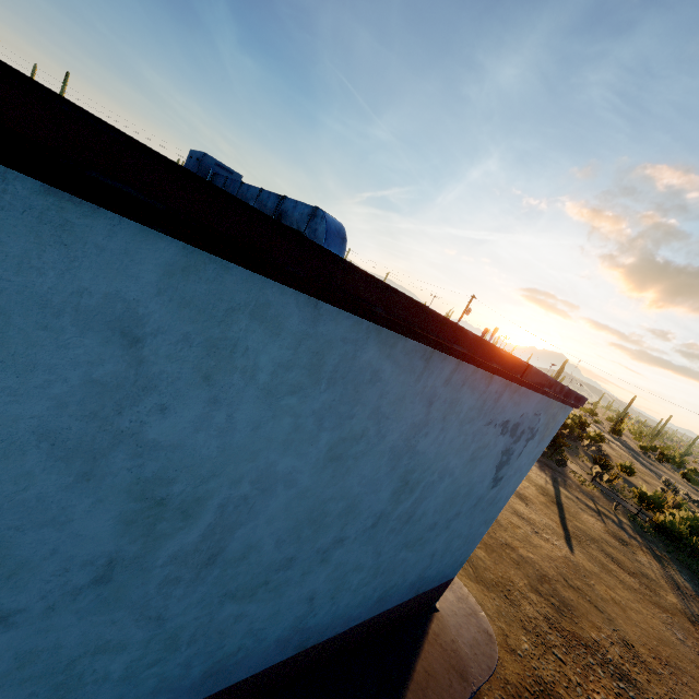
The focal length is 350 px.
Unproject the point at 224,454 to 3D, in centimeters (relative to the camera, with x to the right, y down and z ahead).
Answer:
(-77, 65, 214)

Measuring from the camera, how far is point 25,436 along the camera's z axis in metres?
1.48

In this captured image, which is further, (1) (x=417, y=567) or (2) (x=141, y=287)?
(1) (x=417, y=567)

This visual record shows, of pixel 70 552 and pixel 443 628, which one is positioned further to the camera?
pixel 443 628

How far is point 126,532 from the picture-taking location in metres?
1.99

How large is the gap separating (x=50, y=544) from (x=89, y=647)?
3.41 feet

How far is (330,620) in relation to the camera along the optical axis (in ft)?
14.1

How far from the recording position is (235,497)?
7.76 feet

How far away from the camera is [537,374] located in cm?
423

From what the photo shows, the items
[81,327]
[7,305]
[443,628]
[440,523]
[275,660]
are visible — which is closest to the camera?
[7,305]

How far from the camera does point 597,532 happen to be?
1611 centimetres

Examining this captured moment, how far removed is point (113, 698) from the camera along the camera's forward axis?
2604 millimetres

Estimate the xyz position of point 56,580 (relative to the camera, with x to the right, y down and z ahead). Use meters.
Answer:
(-1.57, 1.24, 1.88)

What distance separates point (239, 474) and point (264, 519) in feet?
1.97

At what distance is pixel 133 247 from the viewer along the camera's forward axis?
1.39 m

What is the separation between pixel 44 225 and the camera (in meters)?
1.21

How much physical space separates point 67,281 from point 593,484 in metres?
28.8

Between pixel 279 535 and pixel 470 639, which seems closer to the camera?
pixel 279 535

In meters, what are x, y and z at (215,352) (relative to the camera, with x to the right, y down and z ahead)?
(-0.69, 0.01, 1.80)

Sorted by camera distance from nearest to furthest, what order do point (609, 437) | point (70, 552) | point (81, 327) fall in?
point (81, 327) < point (70, 552) < point (609, 437)

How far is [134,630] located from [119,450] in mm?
1609

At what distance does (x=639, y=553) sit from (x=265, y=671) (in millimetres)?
19994

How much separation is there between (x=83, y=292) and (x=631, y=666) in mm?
13015
